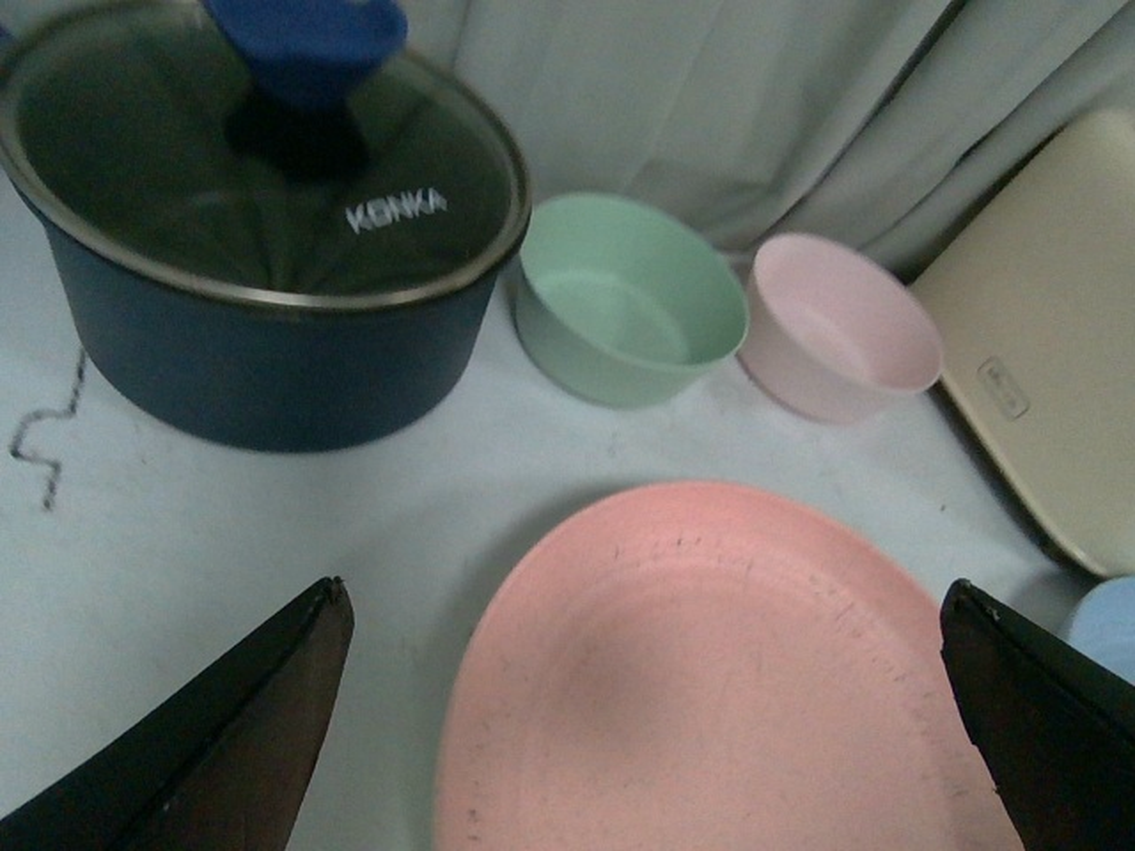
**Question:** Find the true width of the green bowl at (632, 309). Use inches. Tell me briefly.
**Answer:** Best guess: 4.6 inches.

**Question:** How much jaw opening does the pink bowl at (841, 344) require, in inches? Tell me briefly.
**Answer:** Probably around 4.5 inches.

